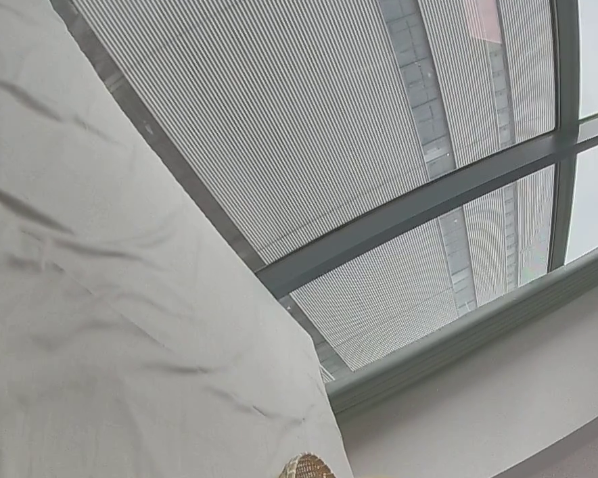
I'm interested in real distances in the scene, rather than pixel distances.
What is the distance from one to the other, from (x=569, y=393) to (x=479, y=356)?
63.6 centimetres

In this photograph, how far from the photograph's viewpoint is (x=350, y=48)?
1.22 meters

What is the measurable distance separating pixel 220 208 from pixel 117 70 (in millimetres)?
629

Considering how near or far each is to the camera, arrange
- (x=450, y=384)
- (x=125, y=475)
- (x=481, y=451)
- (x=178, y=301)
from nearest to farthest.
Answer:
(x=125, y=475), (x=178, y=301), (x=481, y=451), (x=450, y=384)

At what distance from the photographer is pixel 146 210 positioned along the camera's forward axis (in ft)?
2.82

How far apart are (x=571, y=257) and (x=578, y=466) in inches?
61.53

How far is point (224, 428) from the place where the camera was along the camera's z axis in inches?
24.52

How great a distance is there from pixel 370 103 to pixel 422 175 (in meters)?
0.42

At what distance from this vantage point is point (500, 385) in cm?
180.3

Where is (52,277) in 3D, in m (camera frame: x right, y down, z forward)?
(-0.354, 0.036, 0.462)

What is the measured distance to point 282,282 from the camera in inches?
61.64

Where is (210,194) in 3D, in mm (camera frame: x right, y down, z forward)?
(-343, -179, 1407)

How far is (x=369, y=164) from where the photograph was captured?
1480 mm

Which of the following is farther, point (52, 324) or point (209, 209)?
point (209, 209)

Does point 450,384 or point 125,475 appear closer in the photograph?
point 125,475

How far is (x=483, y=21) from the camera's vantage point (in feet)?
3.92

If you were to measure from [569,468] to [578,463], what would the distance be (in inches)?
2.93

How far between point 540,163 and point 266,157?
123.8 centimetres

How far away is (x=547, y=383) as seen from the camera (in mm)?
1661

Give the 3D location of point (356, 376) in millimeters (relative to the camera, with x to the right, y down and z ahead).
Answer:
(325, 808, 1941)

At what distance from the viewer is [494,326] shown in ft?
6.30

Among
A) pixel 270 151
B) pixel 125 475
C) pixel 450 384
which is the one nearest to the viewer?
pixel 125 475

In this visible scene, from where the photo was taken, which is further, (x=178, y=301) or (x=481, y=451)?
(x=481, y=451)
